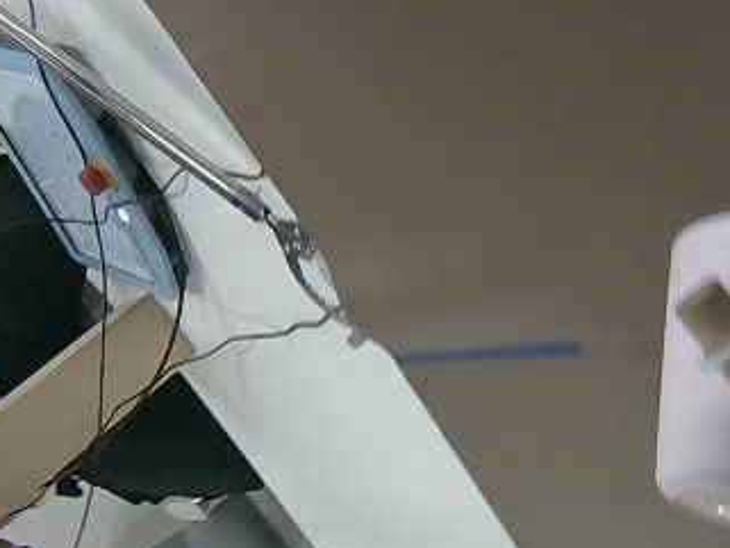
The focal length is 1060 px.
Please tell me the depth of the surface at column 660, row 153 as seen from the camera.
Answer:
47.2 centimetres
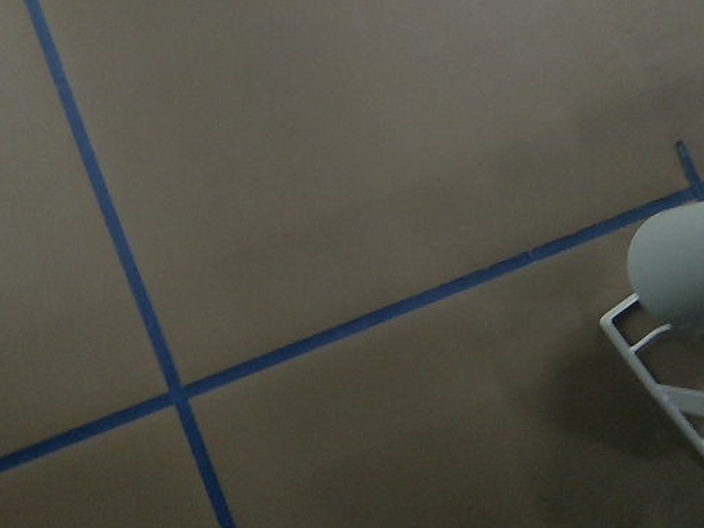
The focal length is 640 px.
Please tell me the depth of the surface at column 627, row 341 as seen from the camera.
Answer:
45.5 centimetres
